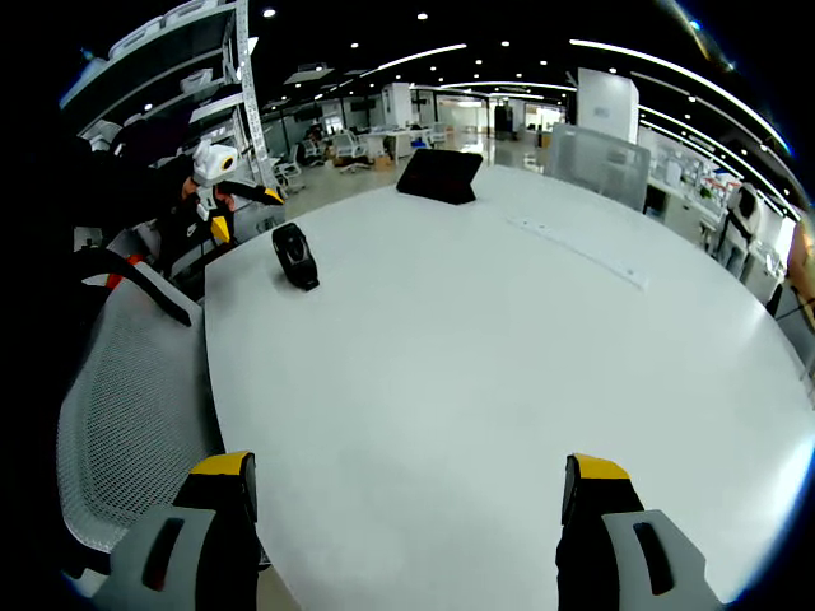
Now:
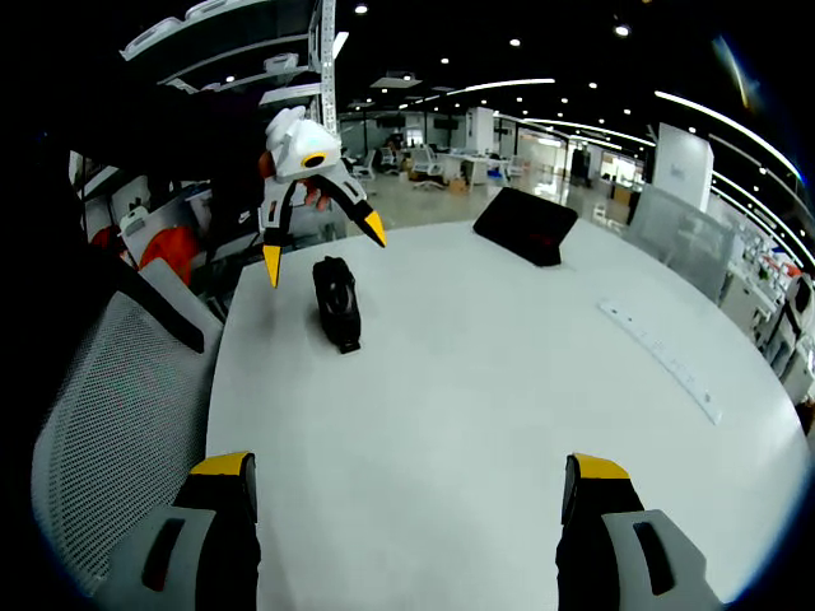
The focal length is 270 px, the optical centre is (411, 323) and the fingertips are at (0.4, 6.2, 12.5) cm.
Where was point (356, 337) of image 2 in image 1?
[315, 277]
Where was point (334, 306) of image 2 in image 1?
[294, 255]
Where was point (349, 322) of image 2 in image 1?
[307, 268]
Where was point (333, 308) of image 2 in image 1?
[293, 258]
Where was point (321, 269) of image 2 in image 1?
[278, 232]
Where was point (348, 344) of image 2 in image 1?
[309, 282]
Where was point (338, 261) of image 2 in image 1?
[290, 225]
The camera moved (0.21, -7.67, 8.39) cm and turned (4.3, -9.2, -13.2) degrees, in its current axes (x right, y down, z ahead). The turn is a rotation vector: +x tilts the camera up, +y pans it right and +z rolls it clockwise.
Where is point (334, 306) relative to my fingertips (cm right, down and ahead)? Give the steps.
Same point in image 1: (294, 255)
Lens distortion: too large to triangulate
Estimated depth ≈ 29.9 cm
Right of the camera ≈ -8.7 cm
Down from the camera ≈ -2.0 cm
Offset = (right, down, depth) − fingertips = (-8.7, -2.0, 29.9) − (0.4, 6.2, 12.5) = (-9.1, -8.2, 17.4) cm
If I closed now, would that point be between the fingertips? no
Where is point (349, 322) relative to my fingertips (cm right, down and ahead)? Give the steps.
Same point in image 1: (307, 268)
Lens distortion: too large to triangulate
Estimated depth ≈ 30.6 cm
Right of the camera = (x − centre x) × depth ÷ focal length = (349 − 411) × 30.6 ÷ 270 = -7.0 cm
Down from the camera = (y − centre y) × depth ÷ focal length = (322 − 323) × 30.6 ÷ 270 = -0.1 cm
Offset = (right, down, depth) − fingertips = (-7.0, -0.1, 30.6) − (0.4, 6.2, 12.5) = (-7.4, -6.3, 18.1) cm
If I closed now, would that point be between the fingertips? no
